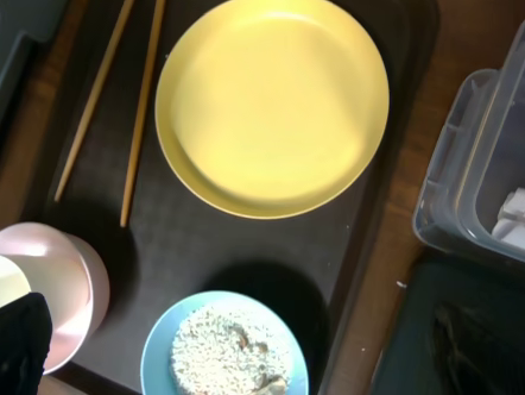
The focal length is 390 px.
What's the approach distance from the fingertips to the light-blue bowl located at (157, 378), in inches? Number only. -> 5.2
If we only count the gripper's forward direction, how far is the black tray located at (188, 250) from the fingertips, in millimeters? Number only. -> 203
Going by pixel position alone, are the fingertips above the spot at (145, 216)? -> no
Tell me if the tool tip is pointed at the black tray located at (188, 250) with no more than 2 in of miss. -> no
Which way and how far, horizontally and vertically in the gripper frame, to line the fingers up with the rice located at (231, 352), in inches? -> 0.1 to the left, then 6.5 down
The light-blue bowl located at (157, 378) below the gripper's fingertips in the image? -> yes
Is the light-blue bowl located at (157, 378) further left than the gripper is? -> yes
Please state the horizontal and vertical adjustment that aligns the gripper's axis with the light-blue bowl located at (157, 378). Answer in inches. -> 2.3 to the left, then 7.1 down
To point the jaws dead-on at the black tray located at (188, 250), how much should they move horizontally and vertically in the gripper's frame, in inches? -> 1.6 to the left, then 4.4 down
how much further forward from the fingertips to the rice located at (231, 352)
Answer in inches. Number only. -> 5.7
